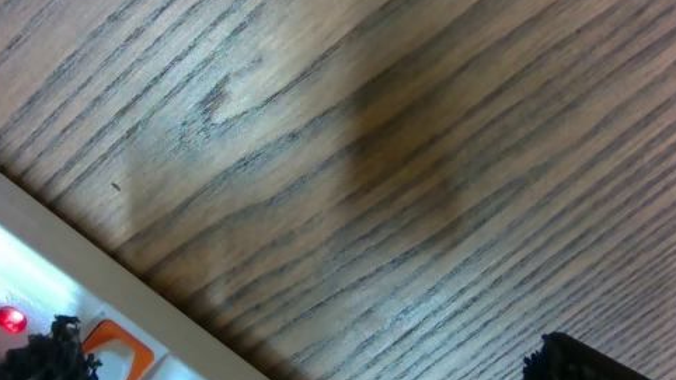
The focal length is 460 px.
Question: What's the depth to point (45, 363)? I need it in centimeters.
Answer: 7.6 centimeters

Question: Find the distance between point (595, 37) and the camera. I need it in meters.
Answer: 0.113 meters

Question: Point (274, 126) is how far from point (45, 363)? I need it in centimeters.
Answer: 6.9 centimeters

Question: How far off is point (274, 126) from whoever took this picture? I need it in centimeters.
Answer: 11.4 centimeters

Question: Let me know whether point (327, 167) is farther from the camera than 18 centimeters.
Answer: nope

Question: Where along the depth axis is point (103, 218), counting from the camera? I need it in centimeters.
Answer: 11.8 centimeters

